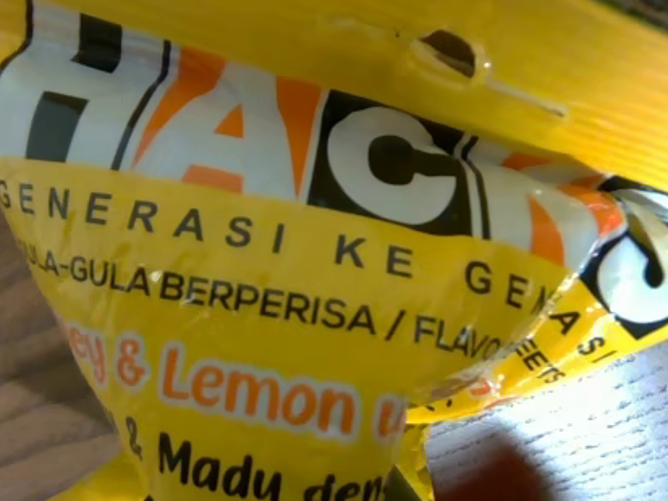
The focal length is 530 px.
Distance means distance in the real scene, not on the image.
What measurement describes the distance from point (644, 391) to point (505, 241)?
7.9cm

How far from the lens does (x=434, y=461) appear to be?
130 mm

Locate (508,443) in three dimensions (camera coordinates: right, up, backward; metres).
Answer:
(0.041, -0.046, -0.127)

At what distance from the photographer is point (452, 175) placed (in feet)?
0.22

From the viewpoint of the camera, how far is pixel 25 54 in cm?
6.2

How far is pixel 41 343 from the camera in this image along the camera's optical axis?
11.6cm

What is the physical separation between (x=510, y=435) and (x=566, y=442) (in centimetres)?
1.3

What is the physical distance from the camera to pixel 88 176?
0.06 metres

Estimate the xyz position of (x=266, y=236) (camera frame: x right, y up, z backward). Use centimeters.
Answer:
(-0.8, 0.1, -5.7)

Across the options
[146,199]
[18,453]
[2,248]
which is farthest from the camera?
[18,453]

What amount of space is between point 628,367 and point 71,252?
114 mm

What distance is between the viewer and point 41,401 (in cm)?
12.2

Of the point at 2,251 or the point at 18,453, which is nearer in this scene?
the point at 2,251

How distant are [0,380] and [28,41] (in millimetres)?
93

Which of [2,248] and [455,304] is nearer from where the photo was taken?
[455,304]

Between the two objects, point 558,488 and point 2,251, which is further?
point 558,488

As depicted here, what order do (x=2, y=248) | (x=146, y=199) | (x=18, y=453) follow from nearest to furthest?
(x=146, y=199)
(x=2, y=248)
(x=18, y=453)

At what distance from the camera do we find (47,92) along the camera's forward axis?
0.06 meters

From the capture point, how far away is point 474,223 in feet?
0.21

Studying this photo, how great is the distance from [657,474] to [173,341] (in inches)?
5.03

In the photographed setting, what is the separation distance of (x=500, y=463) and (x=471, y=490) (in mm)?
11

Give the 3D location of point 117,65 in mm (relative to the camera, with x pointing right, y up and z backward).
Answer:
(-27, 23, -63)

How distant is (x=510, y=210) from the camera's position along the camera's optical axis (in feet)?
0.22
